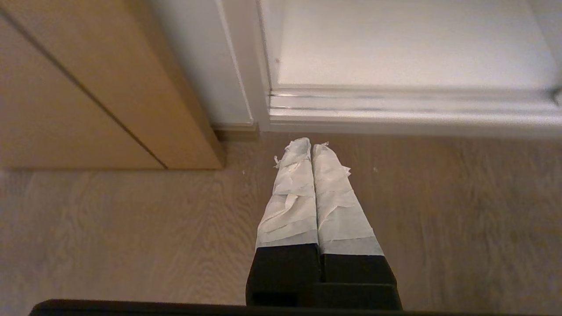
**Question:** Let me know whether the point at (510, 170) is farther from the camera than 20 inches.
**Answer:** yep

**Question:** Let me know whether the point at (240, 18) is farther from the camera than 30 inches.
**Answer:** nope

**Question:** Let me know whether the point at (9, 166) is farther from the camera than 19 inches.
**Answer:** yep

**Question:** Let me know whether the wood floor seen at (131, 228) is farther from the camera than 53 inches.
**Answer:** nope

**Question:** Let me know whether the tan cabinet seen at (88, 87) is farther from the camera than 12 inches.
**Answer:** yep

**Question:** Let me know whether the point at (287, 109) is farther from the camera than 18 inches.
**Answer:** yep

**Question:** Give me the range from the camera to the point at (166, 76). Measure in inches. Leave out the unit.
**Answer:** 16.6

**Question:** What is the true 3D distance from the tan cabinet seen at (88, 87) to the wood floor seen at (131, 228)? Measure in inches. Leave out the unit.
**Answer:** 15.3

